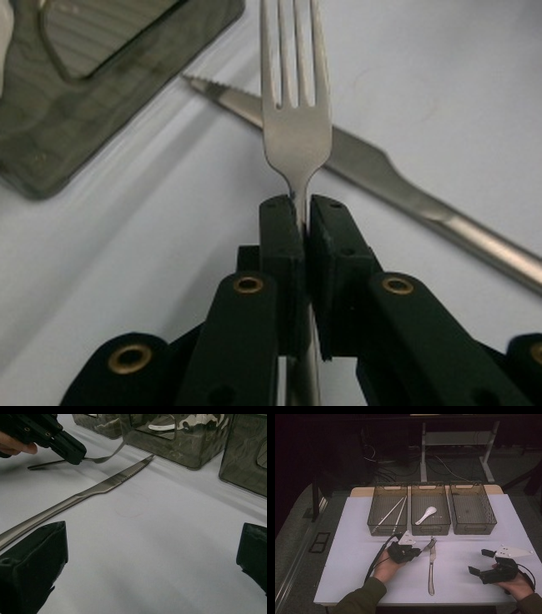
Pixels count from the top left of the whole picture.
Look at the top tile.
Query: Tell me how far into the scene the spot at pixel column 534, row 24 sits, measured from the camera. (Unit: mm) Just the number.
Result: 208
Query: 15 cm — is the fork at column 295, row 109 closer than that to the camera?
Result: Yep
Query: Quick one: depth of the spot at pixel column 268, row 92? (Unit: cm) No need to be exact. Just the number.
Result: 12
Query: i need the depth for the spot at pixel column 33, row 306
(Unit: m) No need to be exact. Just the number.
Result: 0.12
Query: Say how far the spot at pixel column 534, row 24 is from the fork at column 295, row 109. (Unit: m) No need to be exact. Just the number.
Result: 0.18
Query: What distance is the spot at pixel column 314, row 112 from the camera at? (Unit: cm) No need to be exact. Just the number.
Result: 12
